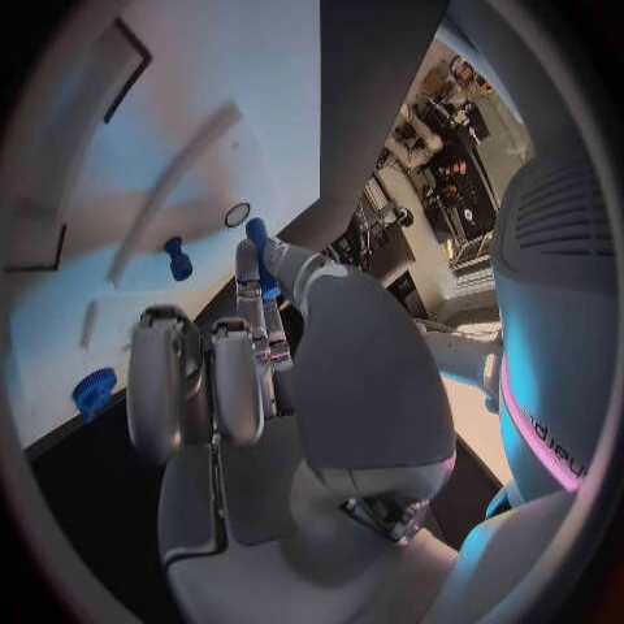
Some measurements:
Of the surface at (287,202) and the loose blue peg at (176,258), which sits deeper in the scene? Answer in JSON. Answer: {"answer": "surface at (287,202)"}
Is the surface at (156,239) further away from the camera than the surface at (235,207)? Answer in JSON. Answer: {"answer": false}
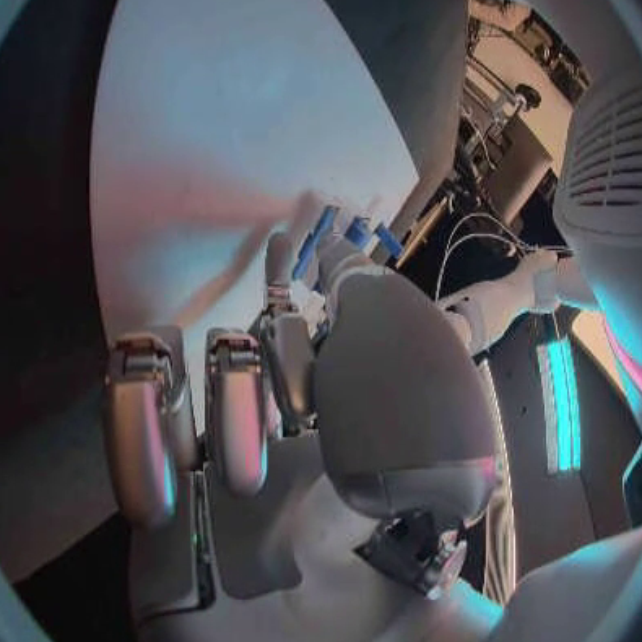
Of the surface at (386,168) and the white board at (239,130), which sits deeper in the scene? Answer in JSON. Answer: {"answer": "surface at (386,168)"}
